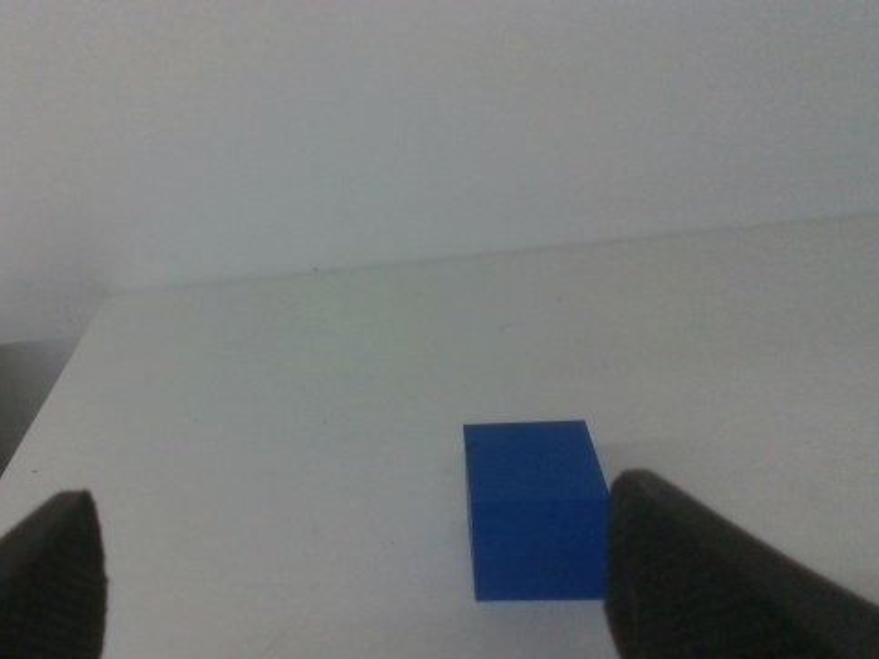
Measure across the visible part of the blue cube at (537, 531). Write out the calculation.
Physical size: about 6.9 cm
Opposite edges: (533, 424), (540, 599)
Size in the image = sqrt((540 - 533)^2 + (599 - 424)^2) = 175 px
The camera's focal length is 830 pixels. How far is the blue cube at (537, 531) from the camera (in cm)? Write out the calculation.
Distance from the camera = focal length * physical size / size in the image = 830 * 6.9 / 175 = 32.7 cm
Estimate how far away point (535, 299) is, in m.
0.569
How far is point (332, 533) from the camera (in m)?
0.383
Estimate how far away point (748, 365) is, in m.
0.463
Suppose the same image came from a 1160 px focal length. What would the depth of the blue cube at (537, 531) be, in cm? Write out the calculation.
Distance from the camera = focal length * physical size / size in the image = 1160 * 6.9 / 175 = 45.7 cm
